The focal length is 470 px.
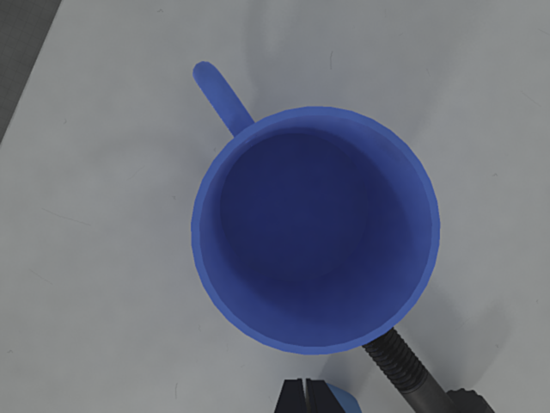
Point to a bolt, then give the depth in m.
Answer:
(419, 379), 0.247 m

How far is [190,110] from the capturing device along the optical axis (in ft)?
0.85

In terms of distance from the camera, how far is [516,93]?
0.27 meters

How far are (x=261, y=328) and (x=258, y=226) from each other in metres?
0.09

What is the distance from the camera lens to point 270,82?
0.26 meters

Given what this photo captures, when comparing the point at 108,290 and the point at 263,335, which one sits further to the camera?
the point at 108,290

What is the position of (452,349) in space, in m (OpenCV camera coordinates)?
(0.104, 0.084, 0.279)

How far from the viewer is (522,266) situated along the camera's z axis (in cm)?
27.6

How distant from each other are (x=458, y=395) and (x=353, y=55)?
0.20m

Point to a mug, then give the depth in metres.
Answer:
(311, 224), 0.265 metres

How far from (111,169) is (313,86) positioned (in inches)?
4.75

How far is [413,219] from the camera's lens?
0.619ft

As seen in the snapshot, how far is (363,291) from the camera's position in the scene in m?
0.21

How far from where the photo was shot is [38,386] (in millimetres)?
270

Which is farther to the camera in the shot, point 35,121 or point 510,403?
point 510,403

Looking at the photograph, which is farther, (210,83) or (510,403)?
(510,403)

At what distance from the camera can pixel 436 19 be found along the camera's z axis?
0.858 feet

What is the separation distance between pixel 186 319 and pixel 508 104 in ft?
0.72

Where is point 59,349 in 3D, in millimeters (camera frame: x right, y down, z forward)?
(-122, 81, 269)
